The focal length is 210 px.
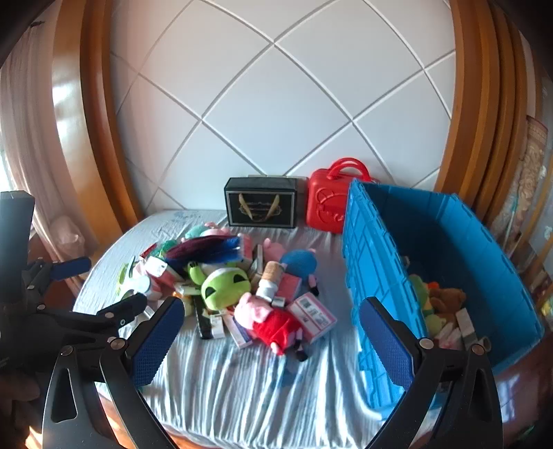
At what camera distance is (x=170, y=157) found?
0.856m

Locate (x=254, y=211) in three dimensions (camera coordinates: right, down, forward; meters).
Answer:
(-0.075, -0.094, 0.832)

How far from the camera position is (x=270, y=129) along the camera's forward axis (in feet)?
2.486

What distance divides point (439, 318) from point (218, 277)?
59.9 cm

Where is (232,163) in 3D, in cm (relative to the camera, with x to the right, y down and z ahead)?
(-17.2, -30.6, 86.0)

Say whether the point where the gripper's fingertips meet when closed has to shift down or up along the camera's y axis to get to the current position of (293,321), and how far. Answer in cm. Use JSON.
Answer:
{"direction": "down", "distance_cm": 16.4}

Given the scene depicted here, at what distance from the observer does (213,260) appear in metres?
0.585

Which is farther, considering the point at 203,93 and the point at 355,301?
the point at 203,93

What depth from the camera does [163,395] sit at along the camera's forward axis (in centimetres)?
36.6

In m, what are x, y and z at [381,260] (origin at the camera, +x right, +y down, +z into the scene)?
(0.197, 0.046, 0.355)

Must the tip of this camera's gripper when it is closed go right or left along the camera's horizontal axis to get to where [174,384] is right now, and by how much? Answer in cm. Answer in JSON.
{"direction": "left", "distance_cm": 25.1}

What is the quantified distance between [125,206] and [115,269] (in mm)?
384

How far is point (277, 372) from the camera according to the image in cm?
43.8

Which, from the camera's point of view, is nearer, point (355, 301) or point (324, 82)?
point (355, 301)

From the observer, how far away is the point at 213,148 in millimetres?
821

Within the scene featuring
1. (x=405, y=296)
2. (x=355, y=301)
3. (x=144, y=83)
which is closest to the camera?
(x=405, y=296)

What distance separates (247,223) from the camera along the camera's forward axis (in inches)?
34.32

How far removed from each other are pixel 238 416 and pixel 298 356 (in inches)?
8.29

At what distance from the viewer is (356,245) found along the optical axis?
1.688 feet

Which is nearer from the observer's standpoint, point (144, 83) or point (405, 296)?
point (405, 296)

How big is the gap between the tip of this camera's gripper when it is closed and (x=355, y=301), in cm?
42.4

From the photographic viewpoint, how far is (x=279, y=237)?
83.7cm

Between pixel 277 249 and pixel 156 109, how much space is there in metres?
0.783

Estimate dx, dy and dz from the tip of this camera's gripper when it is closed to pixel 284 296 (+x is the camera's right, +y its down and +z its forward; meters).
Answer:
(0.028, 0.128, 0.430)

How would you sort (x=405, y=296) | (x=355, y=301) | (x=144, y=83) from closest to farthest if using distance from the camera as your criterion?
(x=405, y=296) → (x=355, y=301) → (x=144, y=83)

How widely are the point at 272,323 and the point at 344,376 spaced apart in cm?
22.8

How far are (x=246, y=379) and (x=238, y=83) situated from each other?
93.7cm
